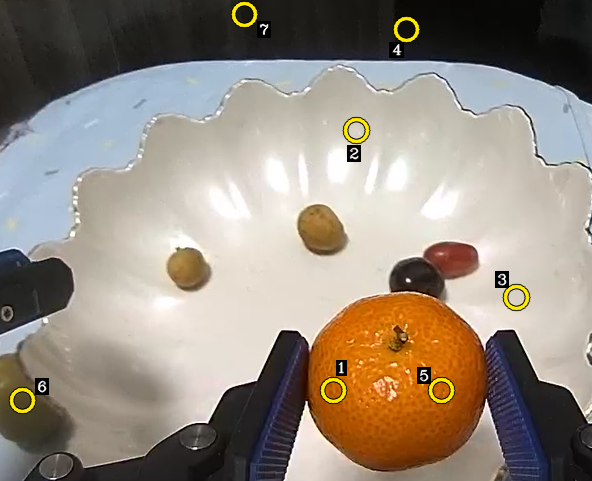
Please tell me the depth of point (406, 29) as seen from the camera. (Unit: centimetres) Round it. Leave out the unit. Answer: 67
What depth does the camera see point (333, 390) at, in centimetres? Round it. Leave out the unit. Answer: 11
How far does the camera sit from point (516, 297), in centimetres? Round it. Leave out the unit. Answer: 23
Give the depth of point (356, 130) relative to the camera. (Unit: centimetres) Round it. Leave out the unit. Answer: 32
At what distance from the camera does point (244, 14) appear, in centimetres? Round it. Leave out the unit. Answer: 64
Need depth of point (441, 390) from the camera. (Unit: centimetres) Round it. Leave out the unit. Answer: 10
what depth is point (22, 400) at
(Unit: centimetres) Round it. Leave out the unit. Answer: 22
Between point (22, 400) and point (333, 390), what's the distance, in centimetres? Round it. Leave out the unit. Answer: 19
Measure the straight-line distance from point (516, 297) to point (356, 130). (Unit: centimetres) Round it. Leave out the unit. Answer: 15
